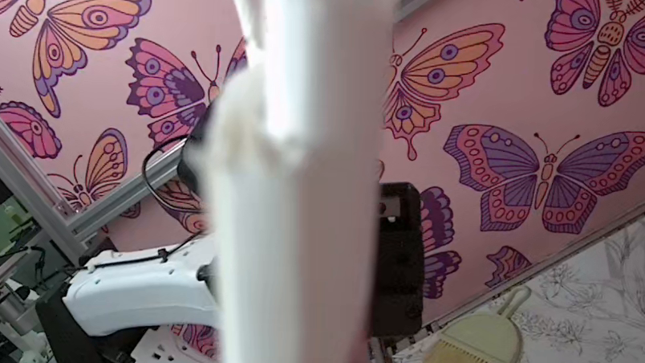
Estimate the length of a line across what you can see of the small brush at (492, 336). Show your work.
True size: about 9.1 cm
Edges: (462, 318), (520, 353)
Apparent size = sqrt((520 - 462)^2 + (353 - 318)^2) = 68 px
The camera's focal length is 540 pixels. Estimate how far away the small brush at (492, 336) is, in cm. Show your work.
Depth = focal length * true size / apparent size = 540 * 9.1 / 68 = 72.3 cm
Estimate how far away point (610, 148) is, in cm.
75.3
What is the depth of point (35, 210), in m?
0.759
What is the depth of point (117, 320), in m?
0.467
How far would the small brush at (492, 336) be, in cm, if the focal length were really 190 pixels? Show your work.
Depth = focal length * true size / apparent size = 190 * 9.1 / 68 = 25.4 cm
